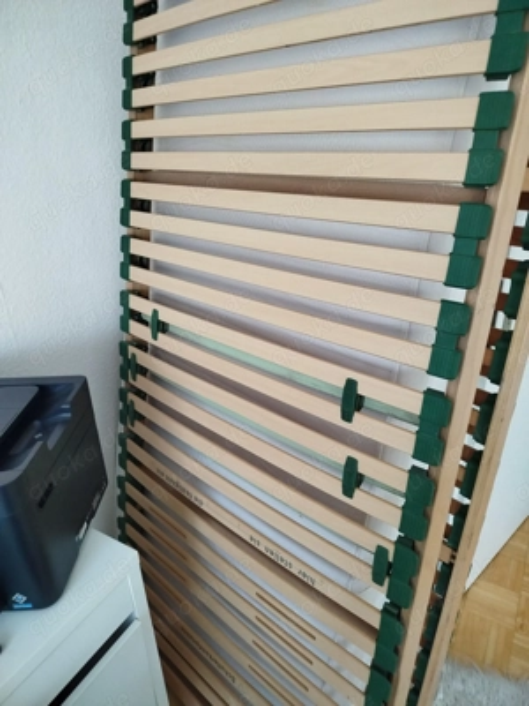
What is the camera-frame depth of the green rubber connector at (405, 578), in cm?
84.8
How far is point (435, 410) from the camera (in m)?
0.750
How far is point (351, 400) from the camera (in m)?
0.852
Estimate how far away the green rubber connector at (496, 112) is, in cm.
64.5
